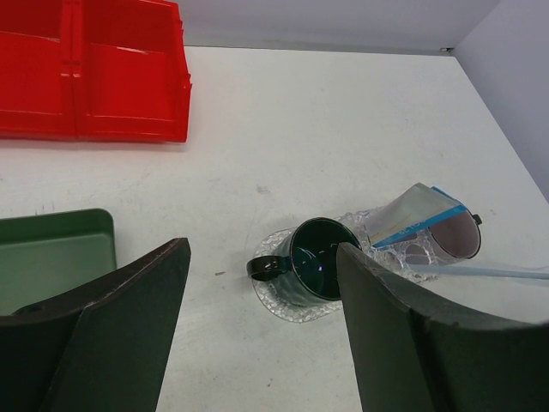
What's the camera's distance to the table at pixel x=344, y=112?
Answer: 0.583 m
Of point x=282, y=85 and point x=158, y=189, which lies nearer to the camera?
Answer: Point x=158, y=189
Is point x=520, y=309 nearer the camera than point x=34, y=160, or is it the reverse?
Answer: Point x=34, y=160
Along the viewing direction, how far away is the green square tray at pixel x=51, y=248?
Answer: 0.338 m
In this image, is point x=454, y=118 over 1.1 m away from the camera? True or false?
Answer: False
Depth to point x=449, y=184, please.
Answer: 0.603 m
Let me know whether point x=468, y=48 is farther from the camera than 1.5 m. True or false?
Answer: False
